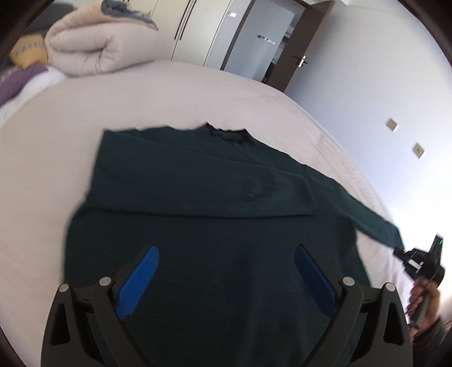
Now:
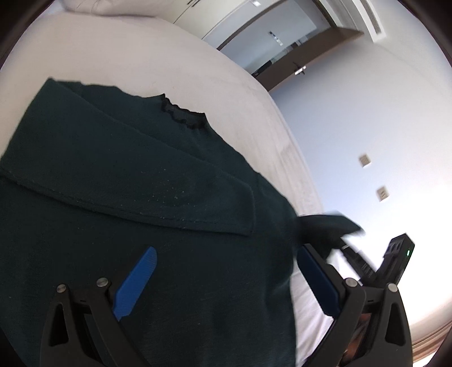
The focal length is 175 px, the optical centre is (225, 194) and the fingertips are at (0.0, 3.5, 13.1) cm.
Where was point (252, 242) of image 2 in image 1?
[317, 218]
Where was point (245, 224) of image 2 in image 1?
[307, 205]
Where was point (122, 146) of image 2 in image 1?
[197, 166]
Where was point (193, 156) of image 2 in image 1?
[251, 163]
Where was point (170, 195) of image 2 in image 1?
[245, 194]
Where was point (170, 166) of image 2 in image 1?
[237, 173]
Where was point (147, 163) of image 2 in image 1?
[220, 175]
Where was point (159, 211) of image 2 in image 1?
[242, 206]
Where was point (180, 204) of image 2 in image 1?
[255, 199]
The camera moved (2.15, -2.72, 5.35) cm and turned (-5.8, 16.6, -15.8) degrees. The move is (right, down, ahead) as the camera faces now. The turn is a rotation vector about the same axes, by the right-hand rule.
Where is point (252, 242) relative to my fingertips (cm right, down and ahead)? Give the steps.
Match in image 1: (317, 218)
Lens distortion: too large to triangulate
Depth ≈ 24.6 cm
Right of the camera ≈ 4.0 cm
Down from the camera ≈ 6.9 cm
From the fingertips = (right, down, depth) − fingertips = (4.0, 6.9, 24.6) − (0.0, 3.5, 13.1) = (4.0, 3.4, 11.5) cm
Between the fingers? no
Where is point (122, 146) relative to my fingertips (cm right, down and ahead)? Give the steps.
Match in image 1: (197, 166)
Lens distortion: too large to triangulate
Depth ≈ 15.4 cm
Right of the camera ≈ -10.8 cm
Down from the camera ≈ -5.1 cm
From the fingertips = (right, down, depth) − fingertips = (-10.8, -5.1, 15.4) − (0.0, 3.5, 13.1) = (-10.8, -8.6, 2.3) cm
Between the fingers? no
